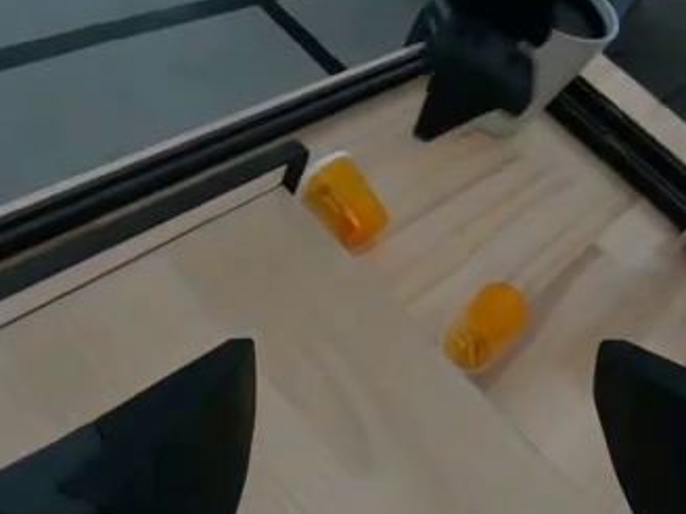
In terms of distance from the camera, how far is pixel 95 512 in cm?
5.7

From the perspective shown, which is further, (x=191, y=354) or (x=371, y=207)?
(x=371, y=207)

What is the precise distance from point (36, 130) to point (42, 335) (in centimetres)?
145.0

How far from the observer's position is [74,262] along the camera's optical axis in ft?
0.975

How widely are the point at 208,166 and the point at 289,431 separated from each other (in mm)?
313

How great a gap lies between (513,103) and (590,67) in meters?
0.574

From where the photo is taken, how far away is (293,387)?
0.297 metres

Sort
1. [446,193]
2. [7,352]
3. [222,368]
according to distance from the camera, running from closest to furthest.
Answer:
[222,368] → [7,352] → [446,193]

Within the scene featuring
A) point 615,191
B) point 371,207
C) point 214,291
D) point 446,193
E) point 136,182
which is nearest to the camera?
point 214,291

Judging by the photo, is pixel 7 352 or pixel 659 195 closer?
pixel 7 352

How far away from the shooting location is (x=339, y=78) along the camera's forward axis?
650 millimetres

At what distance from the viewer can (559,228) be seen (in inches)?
25.43

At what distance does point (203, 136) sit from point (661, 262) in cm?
45.8

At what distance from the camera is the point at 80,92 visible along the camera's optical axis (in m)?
1.677

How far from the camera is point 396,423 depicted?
30.2cm

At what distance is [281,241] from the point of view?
34.3 centimetres

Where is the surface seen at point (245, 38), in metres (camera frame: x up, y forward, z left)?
(0.648, 2.018, 0.286)

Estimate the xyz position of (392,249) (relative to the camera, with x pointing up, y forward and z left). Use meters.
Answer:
(0.006, 0.565, -0.042)

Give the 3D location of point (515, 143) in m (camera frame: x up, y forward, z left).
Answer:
(0.120, 0.704, -0.182)

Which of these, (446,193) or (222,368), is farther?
(446,193)

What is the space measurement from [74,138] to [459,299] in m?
1.290

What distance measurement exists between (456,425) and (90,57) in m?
1.715

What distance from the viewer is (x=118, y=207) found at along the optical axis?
1.634 feet
